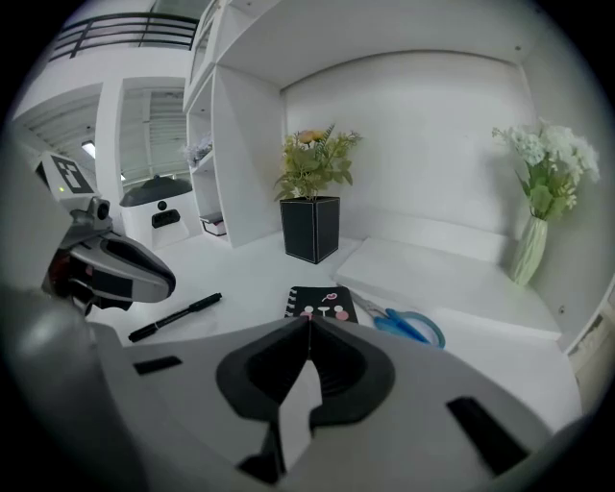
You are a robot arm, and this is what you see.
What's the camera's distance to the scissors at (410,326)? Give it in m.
approx. 0.125 metres
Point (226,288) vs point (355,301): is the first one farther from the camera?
yes
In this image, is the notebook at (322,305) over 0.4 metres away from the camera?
no
